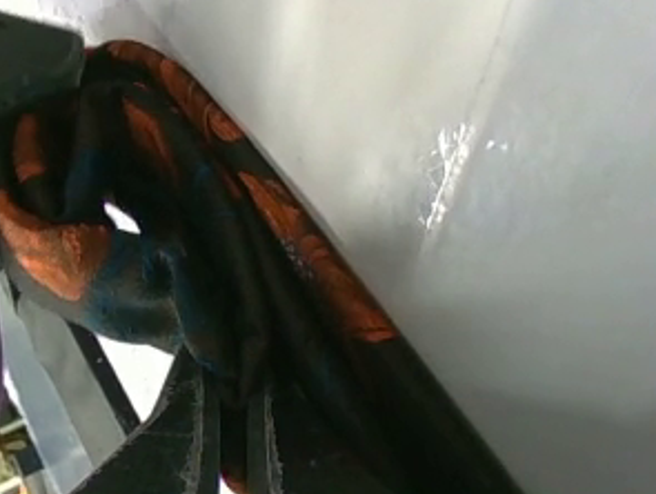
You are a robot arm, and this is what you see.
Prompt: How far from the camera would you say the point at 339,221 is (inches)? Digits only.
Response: 4.7

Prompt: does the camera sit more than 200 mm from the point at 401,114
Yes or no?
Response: No

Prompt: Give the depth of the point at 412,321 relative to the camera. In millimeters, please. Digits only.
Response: 111

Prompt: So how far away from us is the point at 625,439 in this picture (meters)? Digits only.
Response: 0.085

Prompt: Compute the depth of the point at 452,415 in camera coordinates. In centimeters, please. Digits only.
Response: 10.9

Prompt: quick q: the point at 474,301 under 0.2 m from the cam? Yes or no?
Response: Yes

